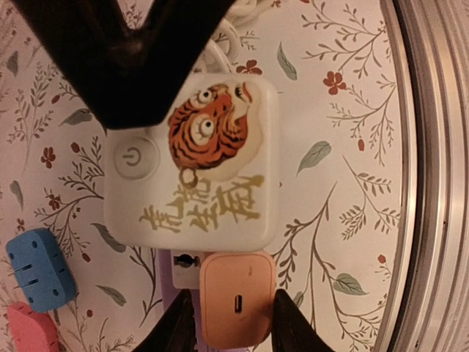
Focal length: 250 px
Check whether the width of the tiger sticker located at x=215, y=128 is under 1 cm.
A. Yes B. No
B
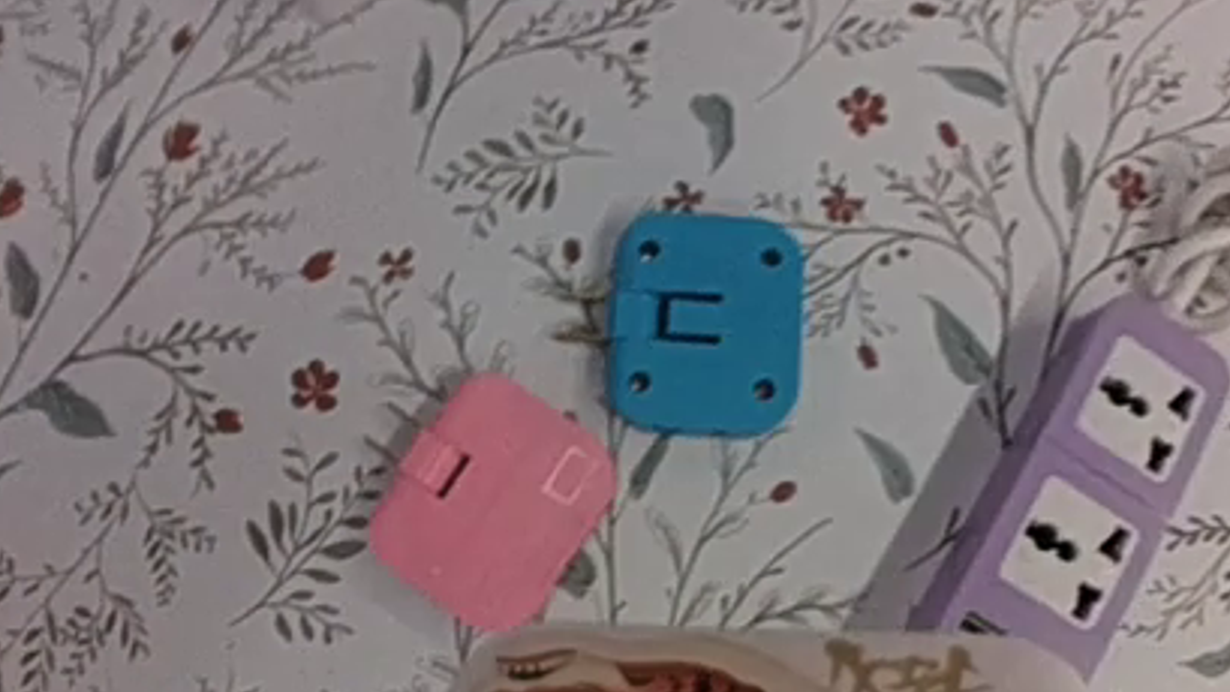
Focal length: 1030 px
Check whether the width of the pink adapter located at x=497, y=494 is under 10 cm.
A. Yes B. No
A
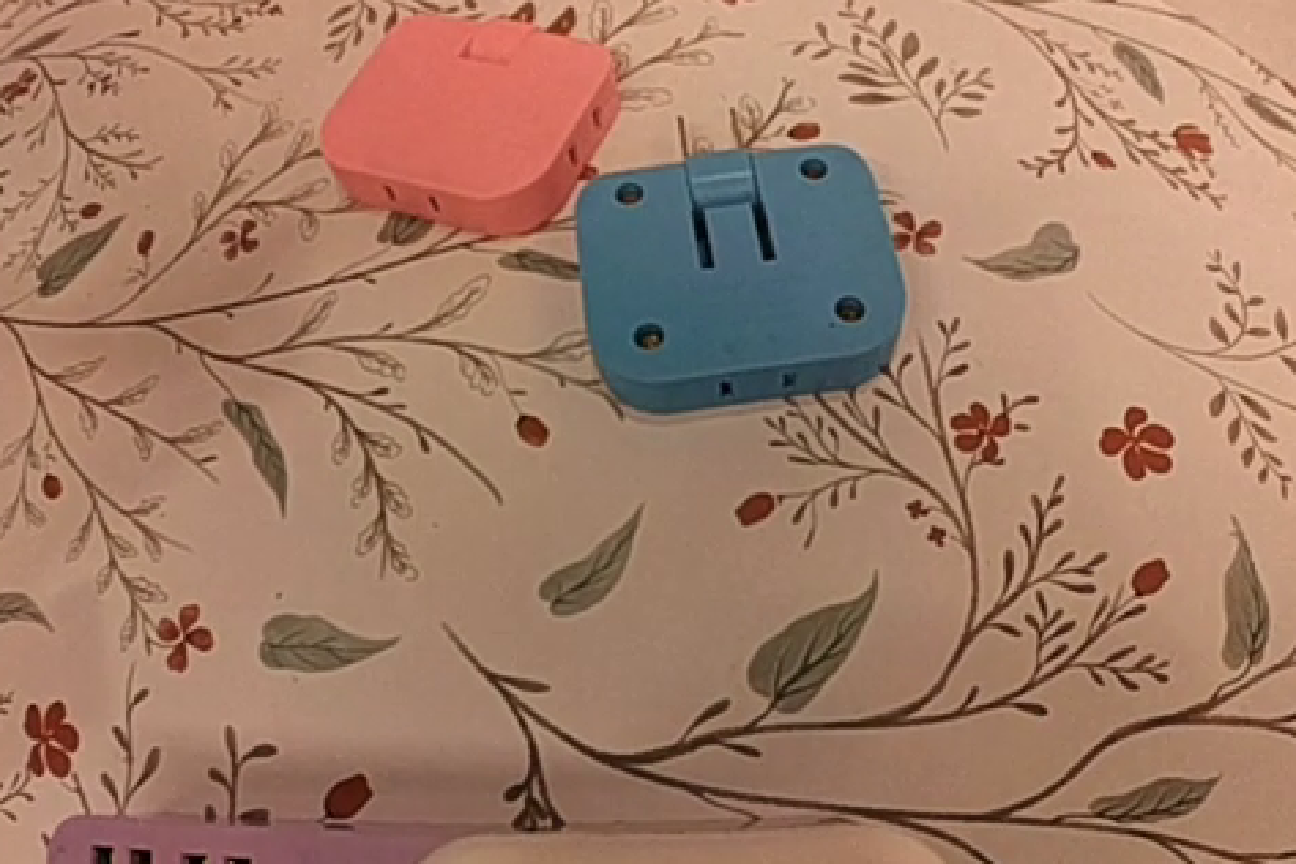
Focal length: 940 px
Check whether the width of the blue adapter located at x=739, y=277 is under 8 cm.
A. No B. Yes
B
